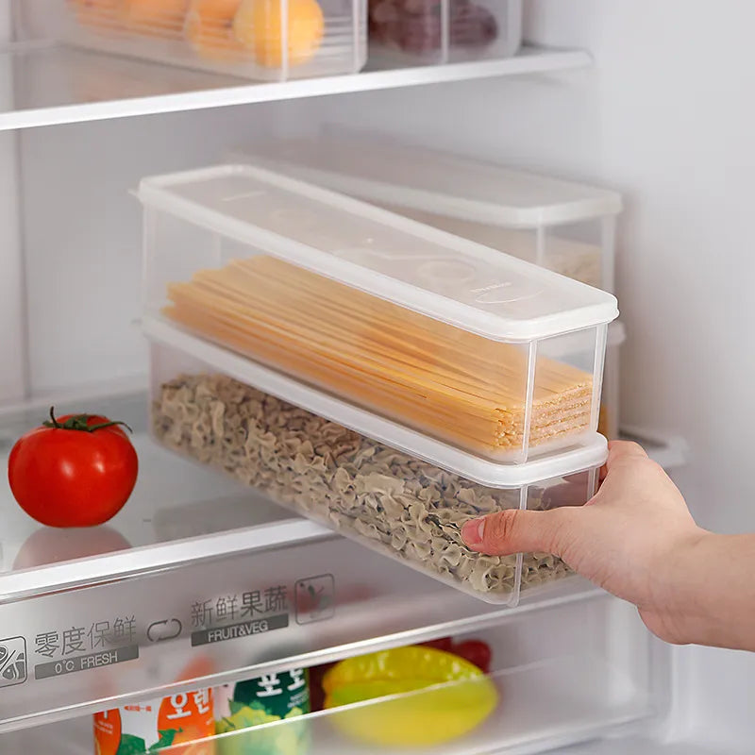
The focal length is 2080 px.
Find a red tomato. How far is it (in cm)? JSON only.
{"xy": [73, 471], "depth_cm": 104.4}
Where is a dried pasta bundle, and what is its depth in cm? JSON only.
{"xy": [383, 354], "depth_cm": 100.8}
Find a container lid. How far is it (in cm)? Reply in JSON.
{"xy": [380, 252], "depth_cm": 105.5}
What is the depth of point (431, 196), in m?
1.161
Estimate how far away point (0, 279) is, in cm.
127.8
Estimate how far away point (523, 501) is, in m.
0.975
